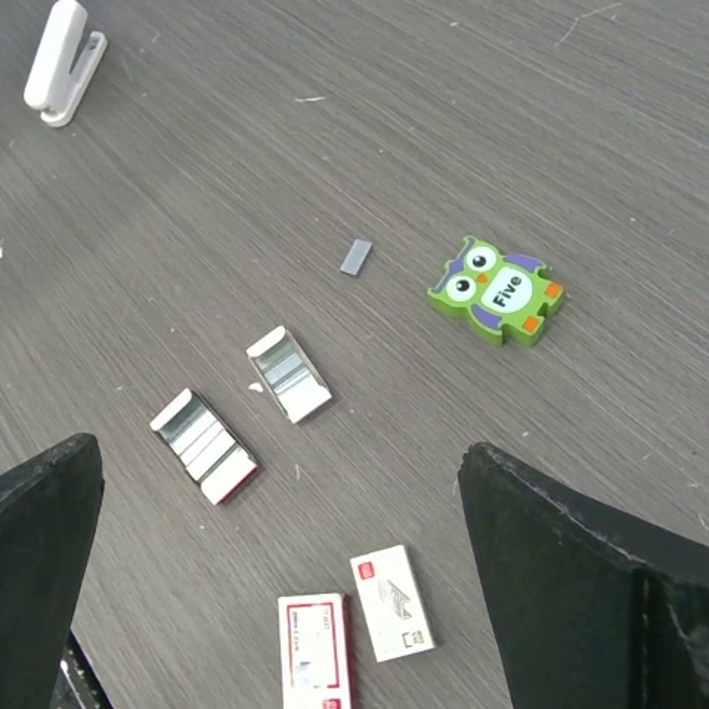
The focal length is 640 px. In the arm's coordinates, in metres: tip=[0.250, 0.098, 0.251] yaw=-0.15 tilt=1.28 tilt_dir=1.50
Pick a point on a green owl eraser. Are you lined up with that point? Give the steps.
Green owl eraser: pixel (497, 291)
Where the gripper would land if it went straight down: (385, 548)
Error right in the image ≈ 0.076 m
Error up in the image ≈ 0.144 m
Image right, in the arm's axes = (cos(yaw), sin(yaw)) = (cos(-0.15), sin(-0.15)) = (0.989, -0.149)
Image up, in the arm's axes = (-sin(yaw), cos(yaw)) = (0.149, 0.989)
Move = error right · image right + error up · image up = 0.076 · (0.989, -0.149) + 0.144 · (0.149, 0.989) = (0.097, 0.131) m
New position = tip + move = (0.250, 0.098) + (0.097, 0.131) = (0.347, 0.229) m
Distance to move = √(0.097² + 0.131²) = 0.163 m
Lined up (within 0.02 m)? 0.163 ≥ 0.02, so no
